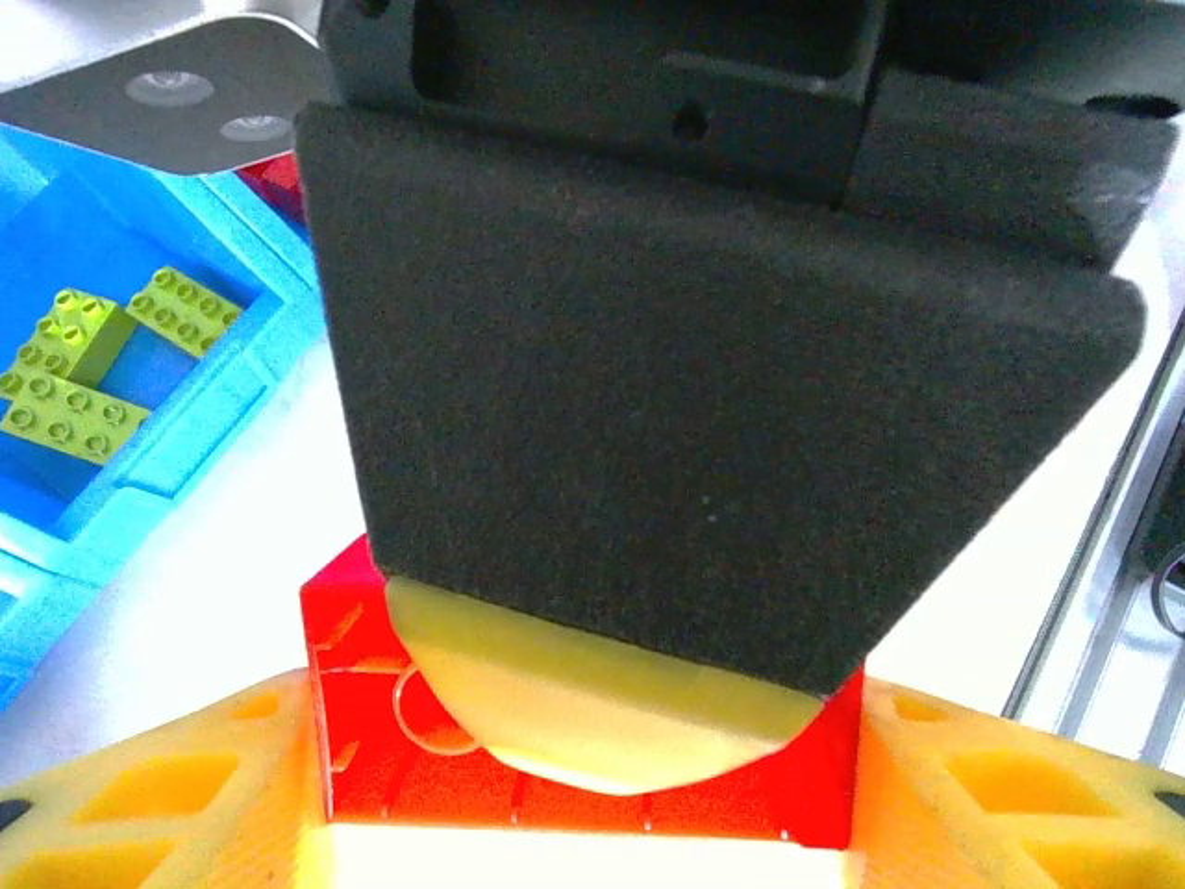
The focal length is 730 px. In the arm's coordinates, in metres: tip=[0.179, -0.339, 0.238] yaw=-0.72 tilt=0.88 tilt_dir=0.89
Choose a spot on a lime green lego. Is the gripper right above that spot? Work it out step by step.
Lime green lego: at (187, 313)
Going straight down, the gripper lands at: (588, 721)
Gap right in the image ≈ -0.201 m
Gap up in the image ≈ 0.197 m
Image right, in the arm's axes = (cos(yaw), sin(yaw)) = (cos(-0.72), sin(-0.72)) = (0.752, -0.659)
Image up, in the arm's axes = (-sin(yaw), cos(yaw)) = (0.659, 0.752)
Move = gap right × image right + gap up × image up = -0.201 × (0.752, -0.659) + 0.197 × (0.659, 0.752) = (-0.021, 0.281) m
Target = tip + move = (0.179, -0.339) + (-0.021, 0.281) = (0.158, -0.058) m
Length of the move = √((-0.021)² + 0.281²) = 0.282 m
Lined up (within 0.02 m)? 0.282 ≥ 0.02, so no
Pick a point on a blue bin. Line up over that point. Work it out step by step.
Blue bin: at (93, 223)
Going straight down, the gripper lands at: (588, 721)
Gap right in the image ≈ -0.280 m
Gap up in the image ≈ 0.273 m
Image right, in the arm's axes = (cos(yaw), sin(yaw)) = (cos(-0.72), sin(-0.72)) = (0.752, -0.659)
Image up, in the arm's axes = (-sin(yaw), cos(yaw)) = (0.659, 0.752)
Move = gap right × image right + gap up × image up = -0.280 × (0.752, -0.659) + 0.273 × (0.659, 0.752) = (-0.031, 0.390) m
Target = tip + move = (0.179, -0.339) + (-0.031, 0.390) = (0.148, 0.051) m
Length of the move = √((-0.031)² + 0.390²) = 0.391 m
Already lined up (within 0.02 m)? 0.391 ≥ 0.02, so no
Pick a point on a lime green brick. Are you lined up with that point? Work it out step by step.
Lime green brick: at (76, 343)
Going straight down, the gripper lands at: (588, 721)
Gap right in the image ≈ -0.256 m
Gap up in the image ≈ 0.186 m
Image right, in the arm's axes = (cos(yaw), sin(yaw)) = (cos(-0.72), sin(-0.72)) = (0.752, -0.659)
Image up, in the arm's axes = (-sin(yaw), cos(yaw)) = (0.659, 0.752)
Move = gap right × image right + gap up × image up = -0.256 × (0.752, -0.659) + 0.186 × (0.659, 0.752) = (-0.070, 0.309) m
Target = tip + move = (0.179, -0.339) + (-0.070, 0.309) = (0.109, -0.030) m
Length of the move = √((-0.070)² + 0.309²) = 0.317 m
Lined up (within 0.02 m)? 0.317 ≥ 0.02, so no
